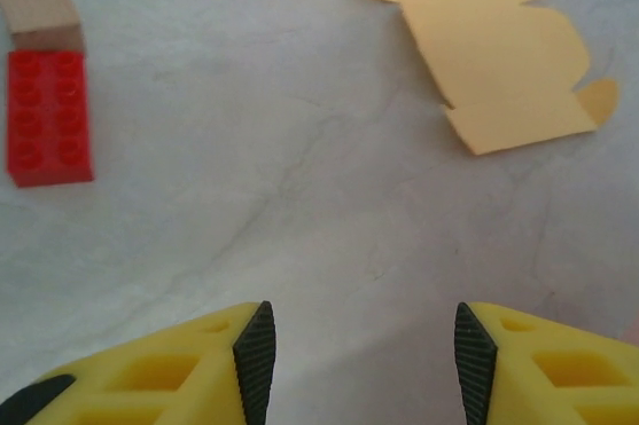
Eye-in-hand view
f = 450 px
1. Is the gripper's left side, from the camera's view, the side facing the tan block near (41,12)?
yes
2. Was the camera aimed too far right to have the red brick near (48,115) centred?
yes
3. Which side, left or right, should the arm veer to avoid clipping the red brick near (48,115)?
right
